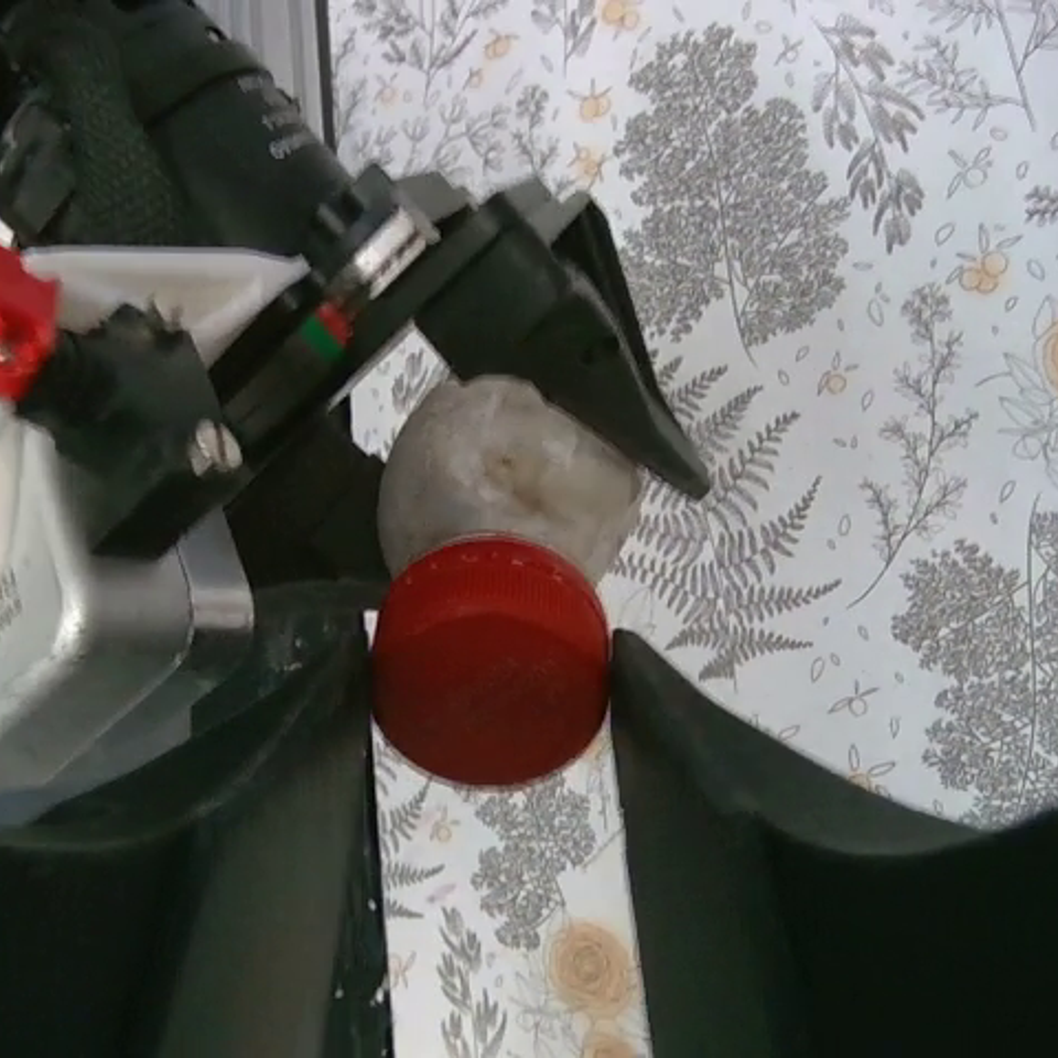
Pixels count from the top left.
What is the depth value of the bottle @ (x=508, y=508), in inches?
6.9

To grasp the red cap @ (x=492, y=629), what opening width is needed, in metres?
0.035

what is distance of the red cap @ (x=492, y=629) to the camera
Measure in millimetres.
127

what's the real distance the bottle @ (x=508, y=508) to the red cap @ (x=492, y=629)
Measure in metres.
0.053

